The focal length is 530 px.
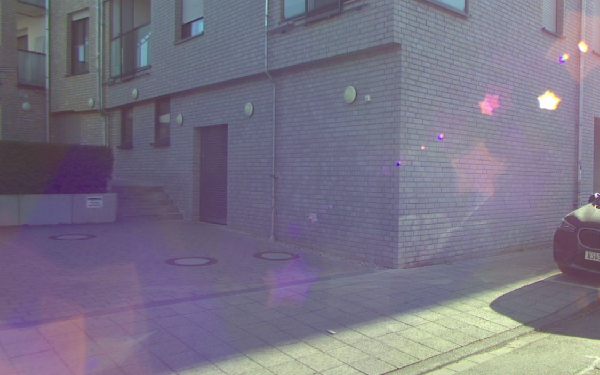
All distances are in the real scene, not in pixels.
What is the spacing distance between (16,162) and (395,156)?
26.0ft

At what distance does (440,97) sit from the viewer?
8.49 meters

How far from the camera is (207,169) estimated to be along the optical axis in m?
12.9

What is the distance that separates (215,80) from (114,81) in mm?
5823

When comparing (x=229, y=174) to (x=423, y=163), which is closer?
(x=423, y=163)

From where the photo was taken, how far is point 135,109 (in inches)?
615

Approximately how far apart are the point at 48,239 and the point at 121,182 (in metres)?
5.73

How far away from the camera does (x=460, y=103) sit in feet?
29.0

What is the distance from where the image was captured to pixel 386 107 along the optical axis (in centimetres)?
809

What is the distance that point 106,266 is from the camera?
7269 mm

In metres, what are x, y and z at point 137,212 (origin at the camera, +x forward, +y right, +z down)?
(13.01, -3.82, 0.56)

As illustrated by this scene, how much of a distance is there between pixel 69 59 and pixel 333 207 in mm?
13243

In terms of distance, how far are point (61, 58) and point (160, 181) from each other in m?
7.15

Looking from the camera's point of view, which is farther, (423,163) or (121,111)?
(121,111)

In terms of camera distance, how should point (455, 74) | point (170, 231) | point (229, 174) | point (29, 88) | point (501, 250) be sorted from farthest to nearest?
point (29, 88)
point (229, 174)
point (170, 231)
point (501, 250)
point (455, 74)

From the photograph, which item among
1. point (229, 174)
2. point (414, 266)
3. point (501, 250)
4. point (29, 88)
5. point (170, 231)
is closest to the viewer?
point (414, 266)

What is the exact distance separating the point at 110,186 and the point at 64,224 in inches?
84.9

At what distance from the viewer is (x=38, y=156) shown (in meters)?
11.5

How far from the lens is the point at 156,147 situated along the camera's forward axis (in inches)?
572

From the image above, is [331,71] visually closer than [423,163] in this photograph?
No

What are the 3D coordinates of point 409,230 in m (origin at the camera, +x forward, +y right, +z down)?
(8.02, 1.69, 0.64)

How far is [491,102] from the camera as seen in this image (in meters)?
9.47

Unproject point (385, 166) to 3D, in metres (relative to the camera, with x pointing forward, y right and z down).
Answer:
(8.10, 1.33, -0.32)
